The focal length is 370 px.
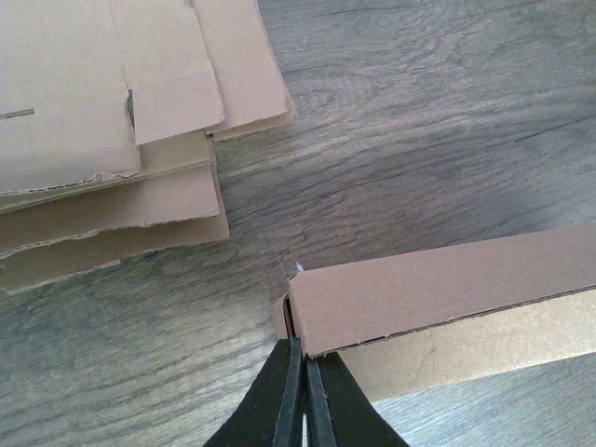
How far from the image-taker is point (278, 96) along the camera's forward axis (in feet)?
0.771

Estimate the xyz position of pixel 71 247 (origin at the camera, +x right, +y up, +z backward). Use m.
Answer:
(-0.122, -0.011, -0.191)

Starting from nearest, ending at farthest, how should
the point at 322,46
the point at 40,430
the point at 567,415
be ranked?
the point at 40,430 → the point at 567,415 → the point at 322,46

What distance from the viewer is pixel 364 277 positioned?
104mm

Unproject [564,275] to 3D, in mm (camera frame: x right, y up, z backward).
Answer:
(77, -14, -106)

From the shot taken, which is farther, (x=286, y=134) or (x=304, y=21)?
(x=304, y=21)

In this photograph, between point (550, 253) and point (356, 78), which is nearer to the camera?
point (550, 253)

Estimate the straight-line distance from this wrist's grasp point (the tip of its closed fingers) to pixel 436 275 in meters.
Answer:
0.045

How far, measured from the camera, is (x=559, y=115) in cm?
28.2

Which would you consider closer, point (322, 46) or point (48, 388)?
point (48, 388)

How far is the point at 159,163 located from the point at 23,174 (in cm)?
7.9

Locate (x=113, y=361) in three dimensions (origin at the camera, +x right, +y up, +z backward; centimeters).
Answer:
(-11.0, -7.9, -21.1)

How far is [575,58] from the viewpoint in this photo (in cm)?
29.7

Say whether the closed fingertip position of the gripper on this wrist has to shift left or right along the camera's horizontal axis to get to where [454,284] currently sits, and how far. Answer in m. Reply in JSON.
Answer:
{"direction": "right", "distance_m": 0.042}

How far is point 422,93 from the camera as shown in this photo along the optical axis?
274 millimetres

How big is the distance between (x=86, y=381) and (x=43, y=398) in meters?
0.023

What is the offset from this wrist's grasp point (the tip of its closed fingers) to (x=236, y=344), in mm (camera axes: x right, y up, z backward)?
(-40, -36, -125)

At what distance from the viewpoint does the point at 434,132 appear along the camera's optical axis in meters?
0.267

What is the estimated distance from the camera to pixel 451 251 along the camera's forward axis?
116 millimetres

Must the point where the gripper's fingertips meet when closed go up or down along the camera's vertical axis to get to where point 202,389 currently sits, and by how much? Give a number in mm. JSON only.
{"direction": "down", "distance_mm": 61}

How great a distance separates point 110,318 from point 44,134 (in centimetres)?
12.5

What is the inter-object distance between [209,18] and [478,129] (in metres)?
0.214

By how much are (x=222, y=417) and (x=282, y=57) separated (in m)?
0.246

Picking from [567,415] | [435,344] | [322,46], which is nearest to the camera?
[435,344]

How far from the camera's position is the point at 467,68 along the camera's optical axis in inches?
11.18

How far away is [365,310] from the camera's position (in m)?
0.091

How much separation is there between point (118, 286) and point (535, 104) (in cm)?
32.8
